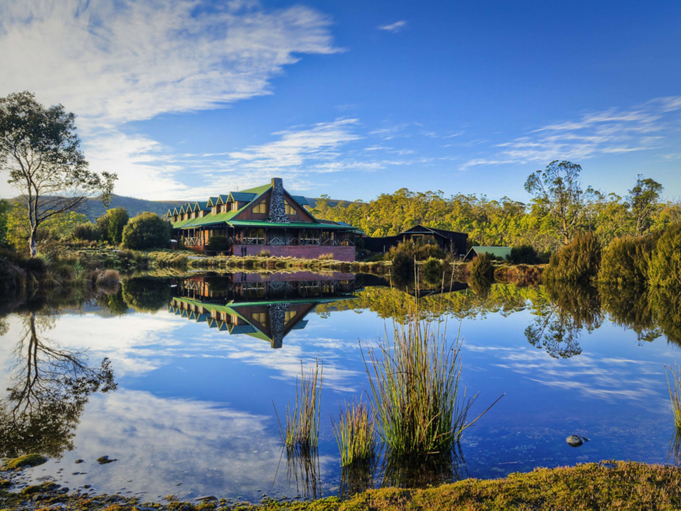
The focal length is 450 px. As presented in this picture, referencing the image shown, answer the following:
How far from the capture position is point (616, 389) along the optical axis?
5.48 metres

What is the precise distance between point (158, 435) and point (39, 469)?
0.93 metres

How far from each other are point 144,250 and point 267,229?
33.7ft

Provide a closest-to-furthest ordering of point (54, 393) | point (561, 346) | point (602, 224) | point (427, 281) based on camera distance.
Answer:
point (54, 393), point (561, 346), point (427, 281), point (602, 224)

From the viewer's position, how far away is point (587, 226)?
46656mm

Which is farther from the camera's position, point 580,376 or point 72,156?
point 72,156

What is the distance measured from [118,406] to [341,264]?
2527 cm

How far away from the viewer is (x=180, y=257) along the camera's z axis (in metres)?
31.8

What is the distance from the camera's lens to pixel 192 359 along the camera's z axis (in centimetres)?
688

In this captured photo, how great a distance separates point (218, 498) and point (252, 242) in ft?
117

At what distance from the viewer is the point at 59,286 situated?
16.7 metres

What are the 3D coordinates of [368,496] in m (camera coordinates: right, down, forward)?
(0.18, 1.56, 2.89)

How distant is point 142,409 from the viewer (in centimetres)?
468

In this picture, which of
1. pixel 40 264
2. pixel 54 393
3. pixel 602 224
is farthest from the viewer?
pixel 602 224

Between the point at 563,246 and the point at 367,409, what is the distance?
63.4ft

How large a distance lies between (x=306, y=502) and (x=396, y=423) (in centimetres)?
111

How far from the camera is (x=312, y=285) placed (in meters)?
18.7

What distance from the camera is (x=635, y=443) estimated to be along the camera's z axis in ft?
12.6

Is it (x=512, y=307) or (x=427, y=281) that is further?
(x=427, y=281)

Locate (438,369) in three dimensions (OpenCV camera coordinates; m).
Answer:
(0.86, 1.01, 3.95)

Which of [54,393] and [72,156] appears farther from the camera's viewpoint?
[72,156]

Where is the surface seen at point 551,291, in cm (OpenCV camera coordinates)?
(774, 133, 1638)

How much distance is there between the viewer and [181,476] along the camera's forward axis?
3.24 meters
